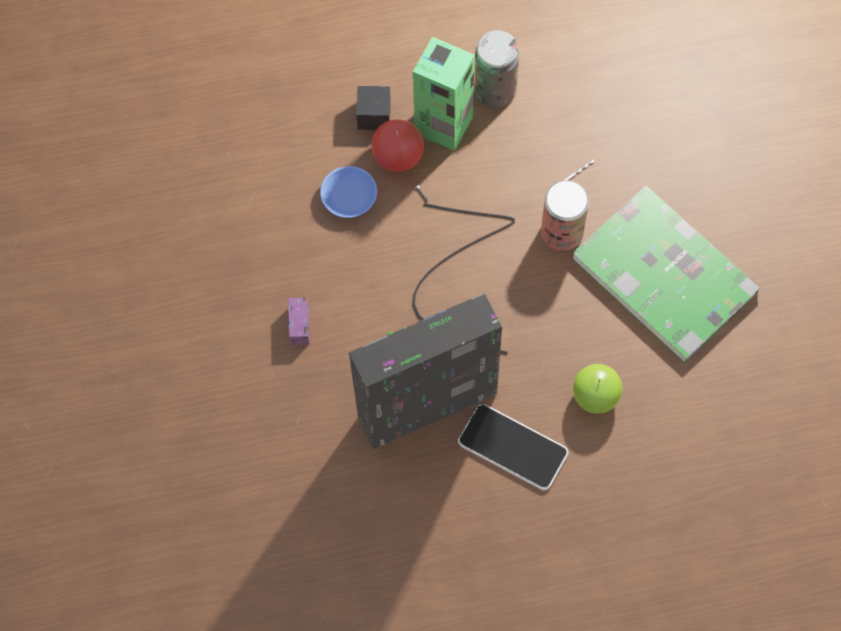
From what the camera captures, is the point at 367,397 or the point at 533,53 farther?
the point at 533,53

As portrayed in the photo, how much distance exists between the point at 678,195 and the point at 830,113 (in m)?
0.284

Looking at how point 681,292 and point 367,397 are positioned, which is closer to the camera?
point 367,397

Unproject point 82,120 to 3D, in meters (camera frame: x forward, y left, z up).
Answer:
(2.906, 0.536, 0.310)

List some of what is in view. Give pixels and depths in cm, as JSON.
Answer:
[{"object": "cube", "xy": [372, 106], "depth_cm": 285.1}, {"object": "box", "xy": [443, 93], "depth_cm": 271.7}]

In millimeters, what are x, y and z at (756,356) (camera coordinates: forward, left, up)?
(2747, -504, -61)

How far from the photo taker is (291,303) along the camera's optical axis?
2.751m

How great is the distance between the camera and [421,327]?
2469 millimetres

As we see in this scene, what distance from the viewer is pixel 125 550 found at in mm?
2651

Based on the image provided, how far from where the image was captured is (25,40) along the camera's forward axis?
2960 mm

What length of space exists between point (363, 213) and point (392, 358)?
1.399 feet

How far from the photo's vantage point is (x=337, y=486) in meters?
2.682

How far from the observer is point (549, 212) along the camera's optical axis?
2707 mm

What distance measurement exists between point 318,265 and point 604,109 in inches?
20.58

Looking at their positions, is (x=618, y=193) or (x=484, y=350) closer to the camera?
(x=484, y=350)

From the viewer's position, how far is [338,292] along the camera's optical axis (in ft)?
9.165

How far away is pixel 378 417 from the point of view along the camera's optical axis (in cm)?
257.6

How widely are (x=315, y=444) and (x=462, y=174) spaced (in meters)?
0.492
